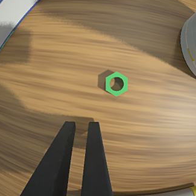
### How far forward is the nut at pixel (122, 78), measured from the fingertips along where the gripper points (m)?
Something like 0.006 meters.

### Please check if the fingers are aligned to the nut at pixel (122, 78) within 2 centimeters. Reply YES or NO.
NO

